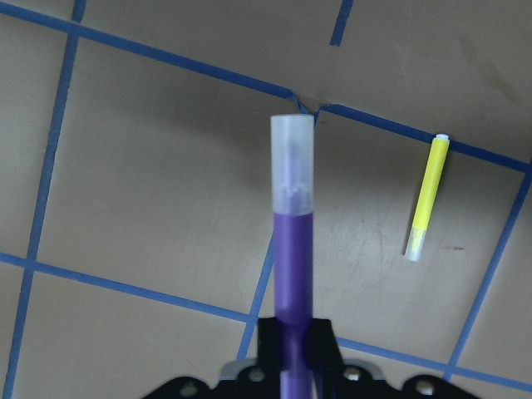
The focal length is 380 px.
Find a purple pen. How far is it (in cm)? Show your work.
Pixel: (293, 130)
Edge pixels: (274, 256), (312, 256)
Apparent span = 312 − 274 = 38 px
Real span ≈ 1.5 cm
Depth = focal length × real span / apparent span = 380 × 1.5 / 38 = 15.0 cm
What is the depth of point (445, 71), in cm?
38.1
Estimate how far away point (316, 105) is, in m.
0.382
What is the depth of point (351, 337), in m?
0.430
